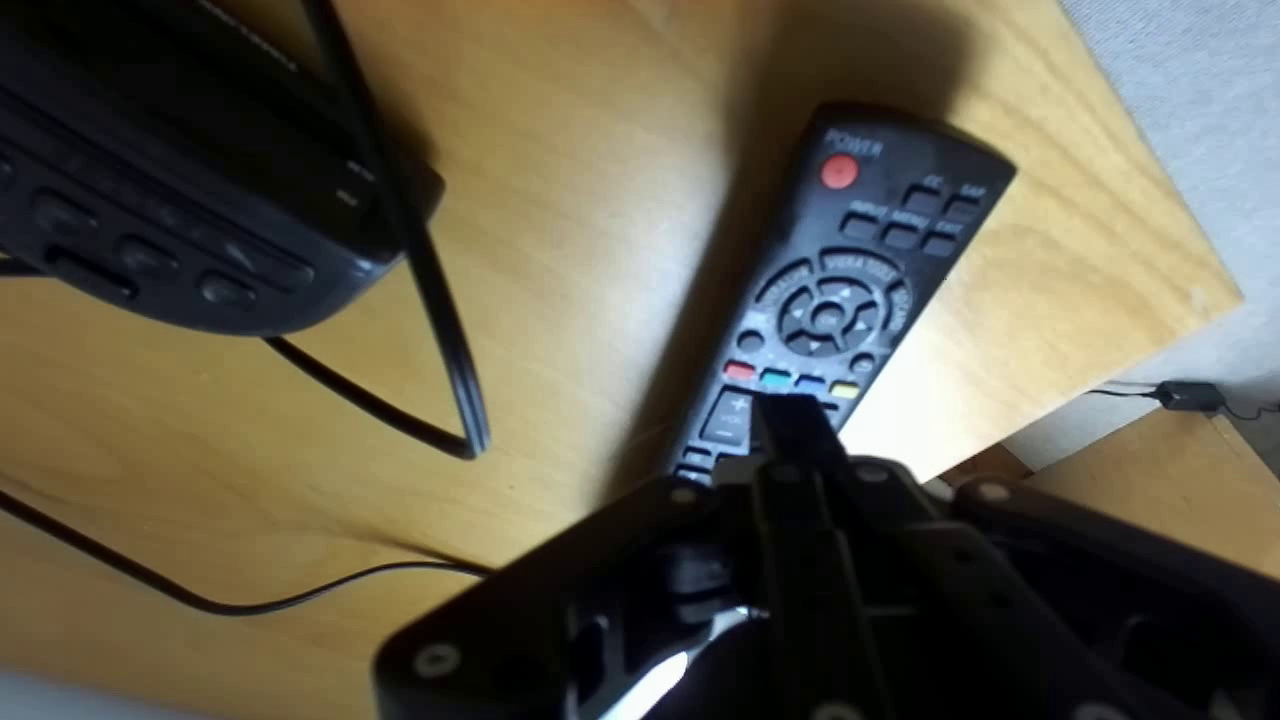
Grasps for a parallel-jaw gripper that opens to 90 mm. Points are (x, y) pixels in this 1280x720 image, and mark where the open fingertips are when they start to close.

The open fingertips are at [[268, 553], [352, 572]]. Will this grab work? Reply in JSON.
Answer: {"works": false, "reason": "too_narrow"}

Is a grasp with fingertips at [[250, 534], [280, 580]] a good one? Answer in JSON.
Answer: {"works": true}

